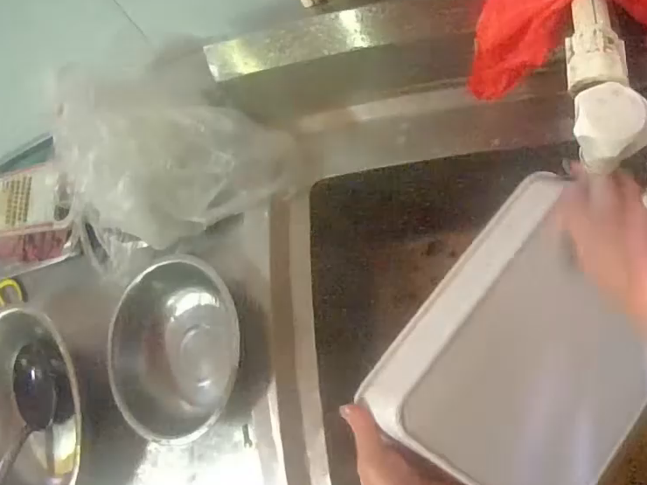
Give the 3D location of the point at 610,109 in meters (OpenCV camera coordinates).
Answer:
(0.148, -0.075, 0.253)

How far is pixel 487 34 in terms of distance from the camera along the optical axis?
0.390 meters

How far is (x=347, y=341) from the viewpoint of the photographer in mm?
785

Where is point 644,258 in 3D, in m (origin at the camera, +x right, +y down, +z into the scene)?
(0.261, 0.011, 0.388)

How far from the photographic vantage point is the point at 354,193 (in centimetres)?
77.9

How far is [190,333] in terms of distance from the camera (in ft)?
1.980

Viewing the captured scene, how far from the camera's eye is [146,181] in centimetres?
54.2

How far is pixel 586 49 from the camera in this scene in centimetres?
30.0

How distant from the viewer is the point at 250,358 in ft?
1.885

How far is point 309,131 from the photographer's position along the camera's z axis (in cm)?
61.0

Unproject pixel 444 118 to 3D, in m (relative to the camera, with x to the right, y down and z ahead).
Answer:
(0.129, -0.138, 0.582)

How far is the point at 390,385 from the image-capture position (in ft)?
1.397
